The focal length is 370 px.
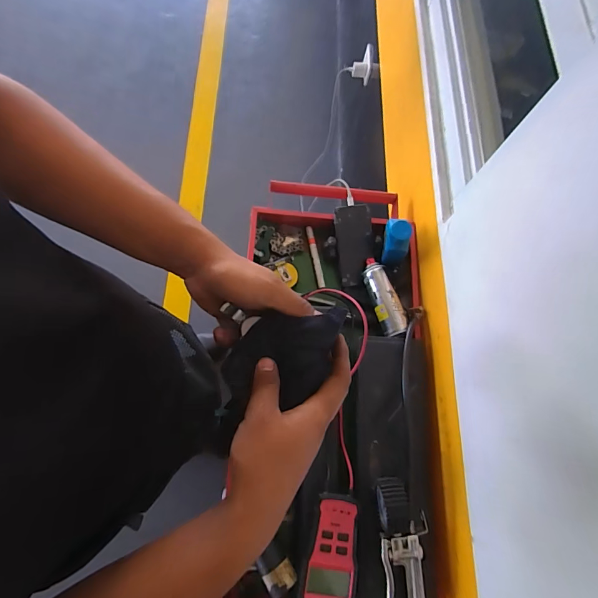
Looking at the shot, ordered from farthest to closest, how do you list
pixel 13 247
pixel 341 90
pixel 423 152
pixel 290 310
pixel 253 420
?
pixel 341 90, pixel 423 152, pixel 13 247, pixel 290 310, pixel 253 420

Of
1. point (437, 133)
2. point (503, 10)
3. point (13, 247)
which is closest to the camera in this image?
point (13, 247)

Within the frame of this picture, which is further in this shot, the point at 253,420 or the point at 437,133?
the point at 437,133

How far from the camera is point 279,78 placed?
1799 mm

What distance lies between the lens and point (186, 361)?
560 millimetres

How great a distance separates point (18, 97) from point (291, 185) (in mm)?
539

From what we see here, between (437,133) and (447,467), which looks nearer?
(447,467)

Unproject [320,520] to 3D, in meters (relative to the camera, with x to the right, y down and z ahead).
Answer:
(0.033, 0.341, 0.566)

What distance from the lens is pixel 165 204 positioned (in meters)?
0.329

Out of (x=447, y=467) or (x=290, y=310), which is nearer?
(x=290, y=310)

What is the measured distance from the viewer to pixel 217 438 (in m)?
0.558

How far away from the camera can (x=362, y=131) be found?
5.200ft

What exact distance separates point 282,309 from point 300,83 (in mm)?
1805

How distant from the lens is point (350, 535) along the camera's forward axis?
56.4 centimetres

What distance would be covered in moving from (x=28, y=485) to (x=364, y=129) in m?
1.614

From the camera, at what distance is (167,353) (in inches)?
18.83

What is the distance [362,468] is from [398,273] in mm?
375

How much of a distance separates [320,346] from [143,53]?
2.121m

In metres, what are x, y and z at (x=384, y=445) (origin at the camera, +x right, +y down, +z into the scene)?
(0.143, 0.243, 0.614)

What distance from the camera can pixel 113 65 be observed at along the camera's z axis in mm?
1900

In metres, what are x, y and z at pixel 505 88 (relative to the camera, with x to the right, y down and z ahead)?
(0.655, -0.667, 1.169)

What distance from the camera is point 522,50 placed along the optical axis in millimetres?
1073

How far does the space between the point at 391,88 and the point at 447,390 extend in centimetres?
114.6
